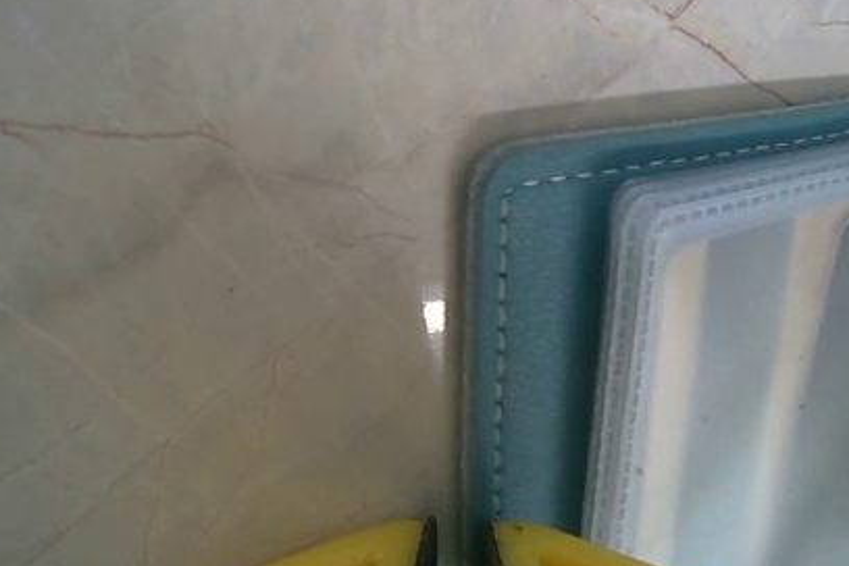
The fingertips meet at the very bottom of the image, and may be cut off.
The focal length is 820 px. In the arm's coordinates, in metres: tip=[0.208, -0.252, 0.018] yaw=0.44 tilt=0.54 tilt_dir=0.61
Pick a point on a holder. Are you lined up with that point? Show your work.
Holder: at (529, 338)
Where the gripper would land: (458, 559)
Offset right in the image ≈ 0.006 m
Offset up in the image ≈ 0.028 m
Image right, in the arm's axes = (cos(yaw), sin(yaw)) = (cos(0.44), sin(0.44)) = (0.905, 0.426)
Image up, in the arm's axes = (-sin(yaw), cos(yaw)) = (-0.426, 0.905)
Move = offset right · image right + offset up · image up = 0.006 · (0.905, 0.426) + 0.028 · (-0.426, 0.905) = (-0.006, 0.028) m
Target = tip + move = (0.208, -0.252) + (-0.006, 0.028) = (0.202, -0.224) m
Length of the move = √((-0.006)² + 0.028²) = 0.029 m
Lined up (within 0.02 m)? 0.029 ≥ 0.02, so no
